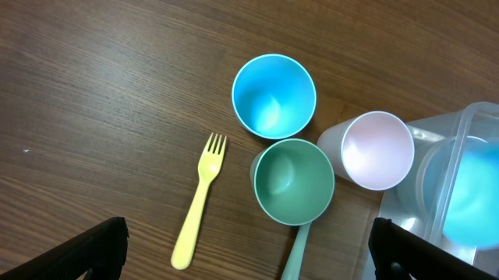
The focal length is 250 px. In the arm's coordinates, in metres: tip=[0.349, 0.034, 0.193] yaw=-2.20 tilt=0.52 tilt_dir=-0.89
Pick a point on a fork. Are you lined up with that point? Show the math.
Fork: pixel (212, 155)
Where the gripper would land: (224, 176)
Offset right in the image: about -0.013 m
Offset up in the image: about 0.024 m
Image right, in the arm's axes = (cos(yaw), sin(yaw)) = (cos(-2.20), sin(-2.20)) = (-0.589, -0.808)
Image up, in the arm's axes = (-sin(yaw), cos(yaw)) = (0.808, -0.589)
Move = offset right * image right + offset up * image up = -0.013 * (-0.589, -0.808) + 0.024 * (0.808, -0.589) = (0.027, -0.004) m
New position = tip + move = (0.349, 0.034) + (0.027, -0.004) = (0.376, 0.030) m
Length of the move = sqrt(0.027^2 + (-0.004)^2) = 0.027 m
Lined up (within 0.02 m)? 0.027 >= 0.02, so no
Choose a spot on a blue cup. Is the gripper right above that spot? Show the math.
Blue cup: pixel (274, 96)
Where the gripper would land: (224, 176)
Offset right in the image: about 0.059 m
Offset up in the image: about 0.095 m
Image right, in the arm's axes = (cos(yaw), sin(yaw)) = (cos(-2.20), sin(-2.20)) = (-0.589, -0.808)
Image up, in the arm's axes = (-sin(yaw), cos(yaw)) = (0.808, -0.589)
Move = offset right * image right + offset up * image up = 0.059 * (-0.589, -0.808) + 0.095 * (0.808, -0.589) = (0.042, -0.104) m
New position = tip + move = (0.349, 0.034) + (0.042, -0.104) = (0.391, -0.070) m
Length of the move = sqrt(0.042^2 + (-0.104)^2) = 0.112 m
Lined up (within 0.02 m)? 0.112 >= 0.02, so no
